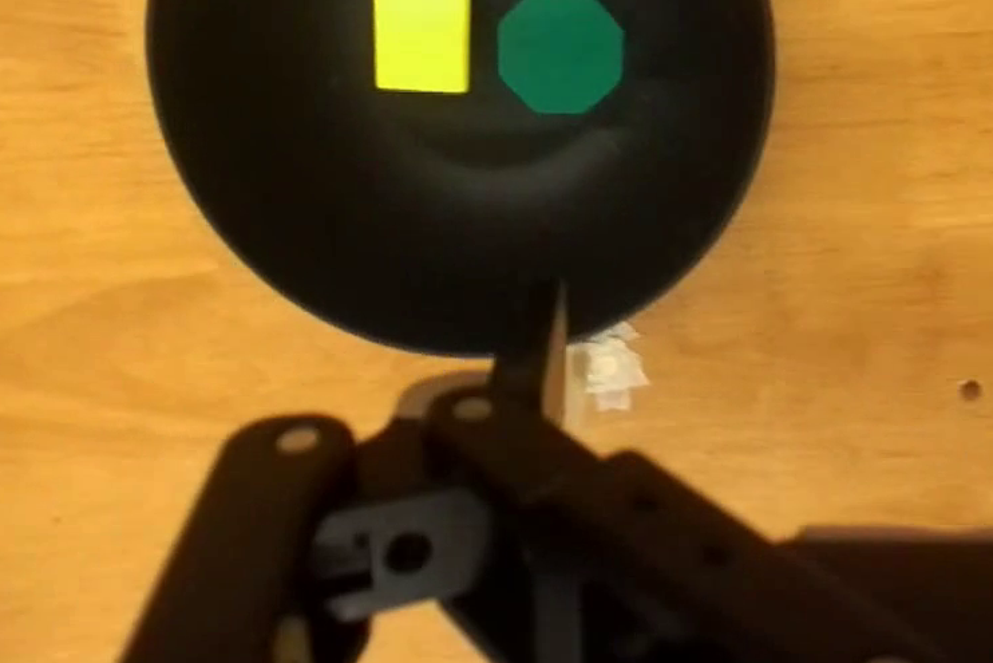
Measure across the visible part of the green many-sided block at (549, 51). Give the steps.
True size ≈ 4.1 cm
Opposite edges: (498, 51), (622, 51)
Apparent size = 622 - 498 = 124 px
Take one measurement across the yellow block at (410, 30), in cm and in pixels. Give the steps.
True size ≈ 3.0 cm
Opposite edges: (374, 30), (469, 30)
Apparent size = 469 - 374 = 95 px
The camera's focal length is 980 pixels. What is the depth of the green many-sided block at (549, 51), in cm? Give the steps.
Distance = focal length · true size / apparent size = 980 · 4.1 / 124 = 32.4 cm
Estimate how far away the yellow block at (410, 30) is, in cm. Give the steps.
Distance = focal length · true size / apparent size = 980 · 3.0 / 95 = 30.9 cm
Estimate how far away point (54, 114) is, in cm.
33.9
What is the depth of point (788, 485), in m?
0.403
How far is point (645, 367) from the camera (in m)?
0.381
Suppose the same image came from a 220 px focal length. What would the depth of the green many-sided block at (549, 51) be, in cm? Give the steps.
Distance = focal length · true size / apparent size = 220 · 4.1 / 124 = 7.3 cm
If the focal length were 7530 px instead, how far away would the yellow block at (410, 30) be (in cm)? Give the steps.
Distance = focal length · true size / apparent size = 7530 · 3.0 / 95 = 237.8 cm
